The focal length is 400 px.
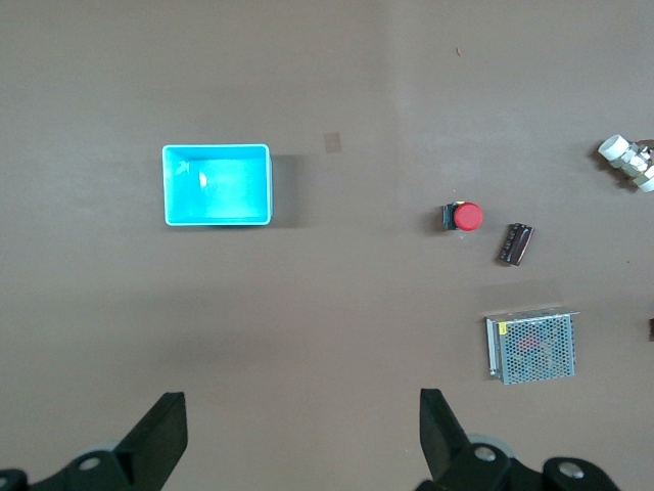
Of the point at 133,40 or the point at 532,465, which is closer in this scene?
the point at 133,40

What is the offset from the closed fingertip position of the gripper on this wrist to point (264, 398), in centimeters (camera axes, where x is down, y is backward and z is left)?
(17.6, -46.9, 9.6)

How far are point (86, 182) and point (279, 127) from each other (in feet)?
1.01

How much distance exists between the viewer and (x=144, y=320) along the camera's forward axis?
0.62m

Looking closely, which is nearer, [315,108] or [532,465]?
[315,108]

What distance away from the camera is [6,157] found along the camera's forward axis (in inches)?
23.45

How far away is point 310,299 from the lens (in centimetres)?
61.8

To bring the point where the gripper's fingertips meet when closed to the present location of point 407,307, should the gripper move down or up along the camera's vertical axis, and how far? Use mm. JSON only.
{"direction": "down", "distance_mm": 27}

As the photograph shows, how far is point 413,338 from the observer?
0.62 meters

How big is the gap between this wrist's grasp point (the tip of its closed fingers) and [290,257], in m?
0.45

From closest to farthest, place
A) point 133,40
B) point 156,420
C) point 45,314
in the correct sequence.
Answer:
point 156,420 → point 133,40 → point 45,314

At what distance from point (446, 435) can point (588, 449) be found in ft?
2.33

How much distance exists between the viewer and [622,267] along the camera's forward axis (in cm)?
61.4

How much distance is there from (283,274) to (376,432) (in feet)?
0.98

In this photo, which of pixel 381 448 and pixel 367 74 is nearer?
pixel 367 74

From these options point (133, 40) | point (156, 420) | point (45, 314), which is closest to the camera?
point (156, 420)

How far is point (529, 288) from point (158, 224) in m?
0.58

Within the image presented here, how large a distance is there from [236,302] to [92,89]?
15.15 inches

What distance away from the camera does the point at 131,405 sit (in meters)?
0.63

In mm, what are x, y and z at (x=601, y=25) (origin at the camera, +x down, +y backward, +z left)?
(-331, -578, -399)

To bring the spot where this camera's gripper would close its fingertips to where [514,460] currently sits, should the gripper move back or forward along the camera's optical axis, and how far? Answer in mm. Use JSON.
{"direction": "back", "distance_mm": 58}

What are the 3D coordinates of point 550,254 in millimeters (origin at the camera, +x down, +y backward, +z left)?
(7, -612, -342)

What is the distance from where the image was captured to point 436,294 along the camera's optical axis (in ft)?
2.03

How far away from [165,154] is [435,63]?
41.0 centimetres

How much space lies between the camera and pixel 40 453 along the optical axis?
64.1 centimetres

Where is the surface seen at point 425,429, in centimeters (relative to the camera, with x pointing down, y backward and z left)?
(6.4, -14.2, -3.4)

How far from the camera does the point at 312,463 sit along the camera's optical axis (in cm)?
64.4
